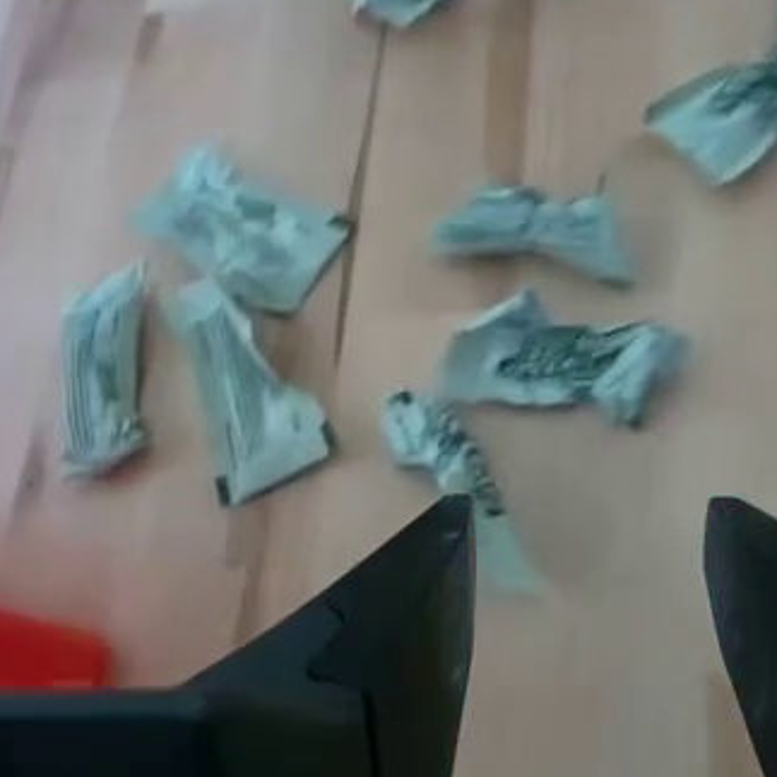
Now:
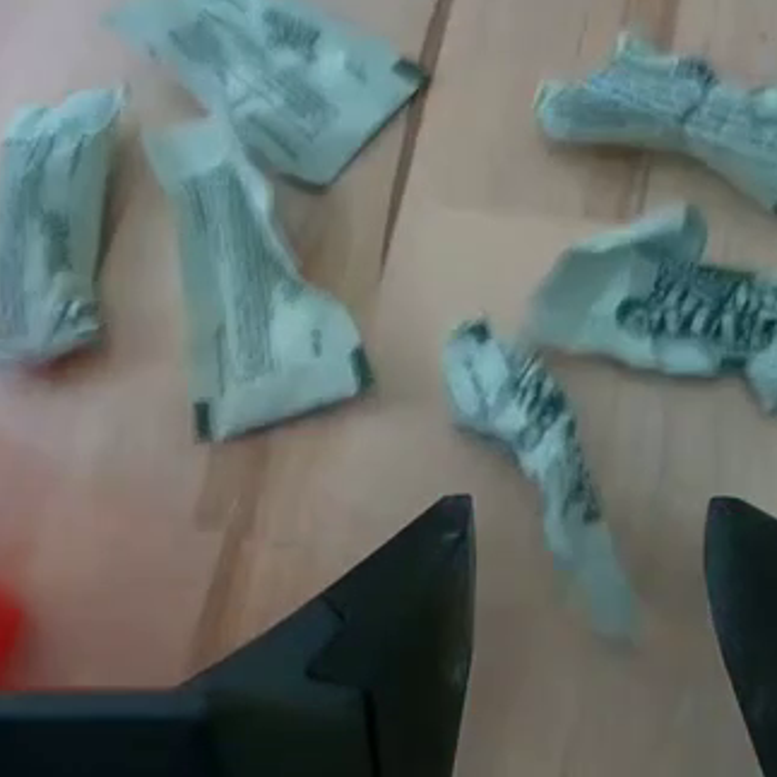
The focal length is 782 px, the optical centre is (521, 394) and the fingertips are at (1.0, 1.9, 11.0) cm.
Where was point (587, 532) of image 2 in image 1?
[491, 522]
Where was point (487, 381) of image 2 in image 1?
[412, 430]
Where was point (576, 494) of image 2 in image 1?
[476, 496]
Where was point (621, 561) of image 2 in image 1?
[520, 540]
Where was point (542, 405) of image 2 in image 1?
[451, 439]
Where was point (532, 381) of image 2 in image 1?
[443, 424]
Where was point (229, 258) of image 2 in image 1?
[229, 374]
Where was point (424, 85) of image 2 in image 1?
[353, 231]
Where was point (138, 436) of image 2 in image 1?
[179, 510]
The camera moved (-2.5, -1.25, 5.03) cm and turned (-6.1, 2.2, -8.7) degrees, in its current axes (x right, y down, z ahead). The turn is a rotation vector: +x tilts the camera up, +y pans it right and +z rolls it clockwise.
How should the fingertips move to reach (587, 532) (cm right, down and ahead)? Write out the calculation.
Same point in image 1: (491, 522)
Lens distortion: small
Without the rotation = (491, 522) rotated by (6.1, -2.2, 8.7) degrees = (449, 430)
Disparity in x = 449 − 587 = -138 px
Pixels from centre = 449 − 521 = -72 px
Depth = (focal length × move right − pixels from centre × move ahead) / disparity = (782 × (-2.5) − (-72) × 5.03) / (-138) = (-1955 − (-362.16)) / (-138) = -1592.84 / (-138) = 11.5 cm
Right of the camera = (x − centre x) × depth / focal length = (587 − 521) × 11.5 / 782 = 1.0 cm
Down from the camera = (y − centre y) × depth / focal length = (532 − 394) × 11.5 / 782 = 2.0 cm
From the fingertips = (right, down, depth) − fingertips = (1.0, 2.0, 11.5) − (1.0, 1.9, 11.0) = (0.0, 0.1, 0.5) cm
Between the fingers? maybe
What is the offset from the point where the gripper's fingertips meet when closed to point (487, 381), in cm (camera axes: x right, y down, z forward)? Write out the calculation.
Same point in image 1: (412, 430)
Lens distortion: small
Without the rotation = (412, 430) rotated by (6.1, -2.2, 8.7) degrees = (383, 328)
Disparity in x = 383 − 487 = -104 px
Pixels from centre = 383 − 521 = -138 px
Depth = (focal length × move right − pixels from centre × move ahead) / disparity = (782 × (-2.5) − (-138) × 5.03) / (-104) = (-1955 − (-694.14)) / (-104) = -1260.86 / (-104) = 12.1 cm
Right of the camera = (x − centre x) × depth / focal length = (487 − 521) × 12.1 / 782 = -0.5 cm
Down from the camera = (y − centre y) × depth / focal length = (381 − 394) × 12.1 / 782 = -0.2 cm
From the fingertips = (right, down, depth) − fingertips = (-0.5, -0.2, 12.1) − (1.0, 1.9, 11.0) = (-1.5, -2.1, 1.1) cm
Between the fingers? no
